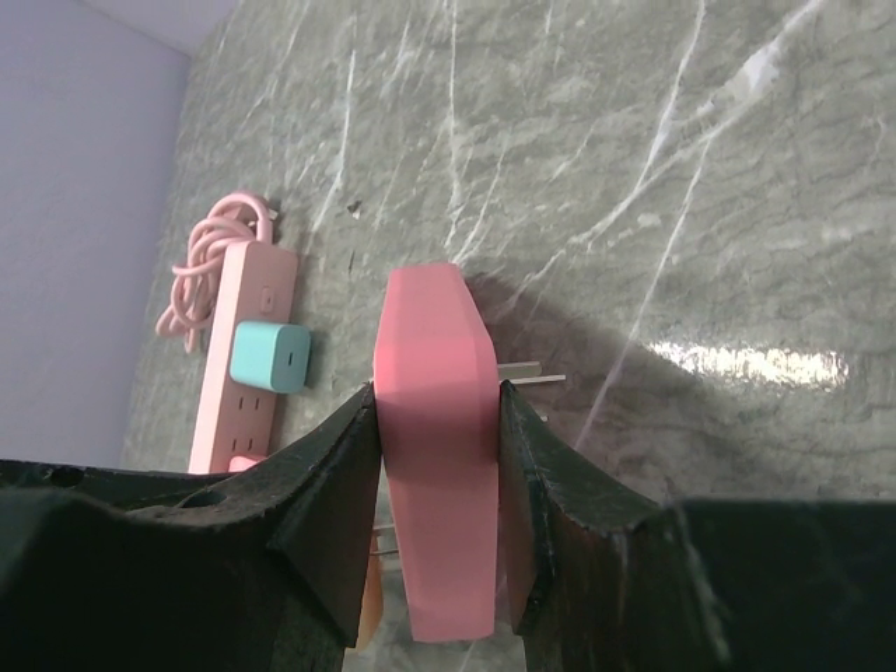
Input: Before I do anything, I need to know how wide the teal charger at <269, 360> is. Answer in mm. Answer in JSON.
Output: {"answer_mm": 48}
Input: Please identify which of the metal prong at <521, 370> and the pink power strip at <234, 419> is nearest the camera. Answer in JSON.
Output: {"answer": "metal prong"}
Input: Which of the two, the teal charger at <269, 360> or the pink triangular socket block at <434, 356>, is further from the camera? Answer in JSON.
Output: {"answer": "teal charger"}
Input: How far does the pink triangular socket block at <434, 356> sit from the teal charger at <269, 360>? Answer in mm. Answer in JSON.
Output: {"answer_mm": 223}
